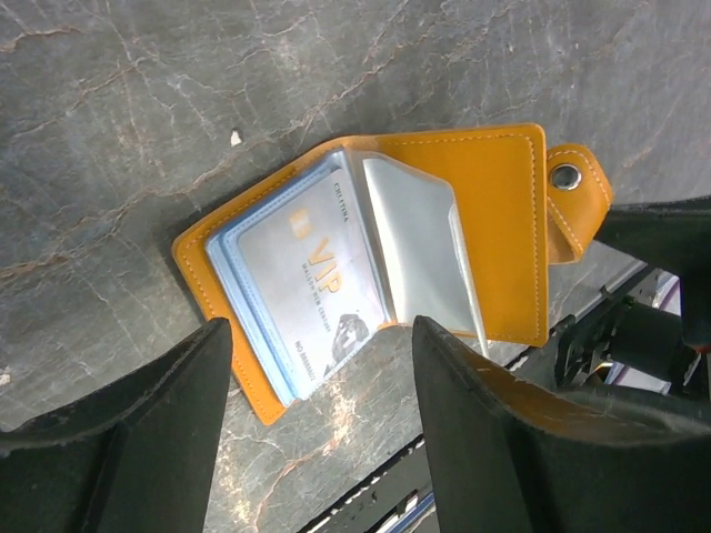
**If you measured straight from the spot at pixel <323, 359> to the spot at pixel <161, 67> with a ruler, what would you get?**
About 13.3 centimeters

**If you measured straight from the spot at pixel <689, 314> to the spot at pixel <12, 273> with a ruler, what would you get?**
About 28.8 centimeters

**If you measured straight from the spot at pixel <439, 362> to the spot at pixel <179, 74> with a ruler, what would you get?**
About 11.7 centimeters

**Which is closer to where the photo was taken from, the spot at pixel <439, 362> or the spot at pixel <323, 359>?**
The spot at pixel <439, 362>

